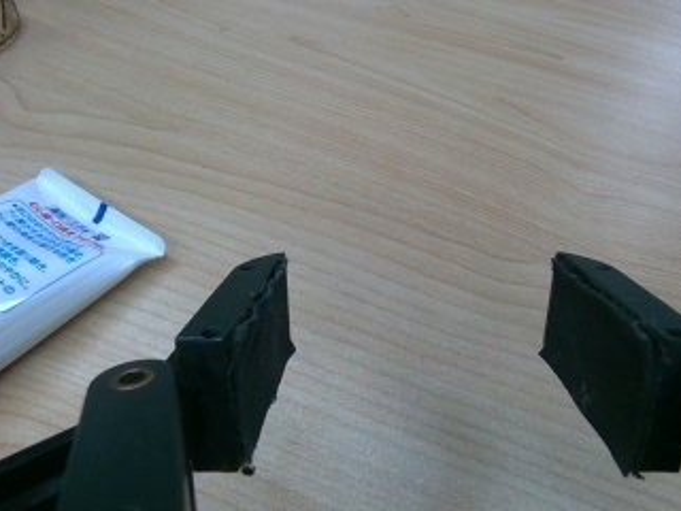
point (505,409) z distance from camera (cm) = 14
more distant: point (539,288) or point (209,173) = point (209,173)
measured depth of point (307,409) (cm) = 14
